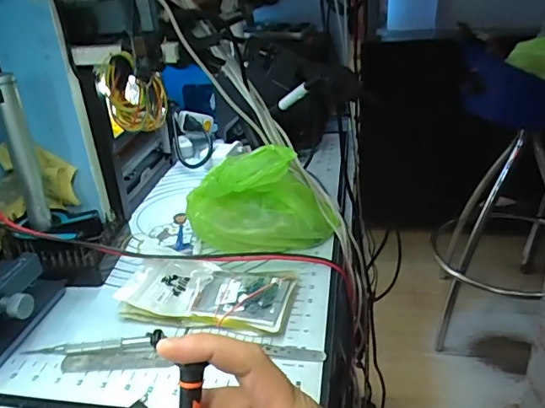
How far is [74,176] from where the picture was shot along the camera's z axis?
551 millimetres

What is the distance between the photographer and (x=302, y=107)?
754mm

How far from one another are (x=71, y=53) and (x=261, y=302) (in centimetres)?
32.3

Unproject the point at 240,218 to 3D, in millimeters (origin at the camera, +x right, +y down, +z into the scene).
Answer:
(-33, 15, 496)

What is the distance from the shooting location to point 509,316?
1433 mm

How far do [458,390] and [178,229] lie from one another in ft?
3.211

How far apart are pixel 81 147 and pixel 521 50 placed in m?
1.000

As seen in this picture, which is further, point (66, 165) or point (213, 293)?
point (66, 165)

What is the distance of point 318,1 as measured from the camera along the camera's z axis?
2.554 feet

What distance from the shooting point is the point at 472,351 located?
1.347 meters

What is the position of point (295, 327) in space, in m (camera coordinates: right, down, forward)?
(0.021, 0.109, 0.425)

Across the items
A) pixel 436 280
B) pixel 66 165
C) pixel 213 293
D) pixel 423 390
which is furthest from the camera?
pixel 436 280

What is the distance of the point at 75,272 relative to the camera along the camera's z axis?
492mm

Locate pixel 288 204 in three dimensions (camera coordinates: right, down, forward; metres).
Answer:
(0.017, 0.000, 0.496)

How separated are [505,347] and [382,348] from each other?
1.145ft

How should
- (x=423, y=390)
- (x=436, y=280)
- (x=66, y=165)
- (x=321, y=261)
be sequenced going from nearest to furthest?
(x=321, y=261)
(x=66, y=165)
(x=423, y=390)
(x=436, y=280)

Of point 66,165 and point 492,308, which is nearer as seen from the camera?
point 66,165

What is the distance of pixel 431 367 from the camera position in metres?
1.302

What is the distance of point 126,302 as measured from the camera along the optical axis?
0.432 m

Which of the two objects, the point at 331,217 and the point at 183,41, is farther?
the point at 331,217

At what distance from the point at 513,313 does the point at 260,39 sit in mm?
1184

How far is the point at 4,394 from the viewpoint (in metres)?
0.378

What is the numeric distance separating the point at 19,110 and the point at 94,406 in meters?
0.285
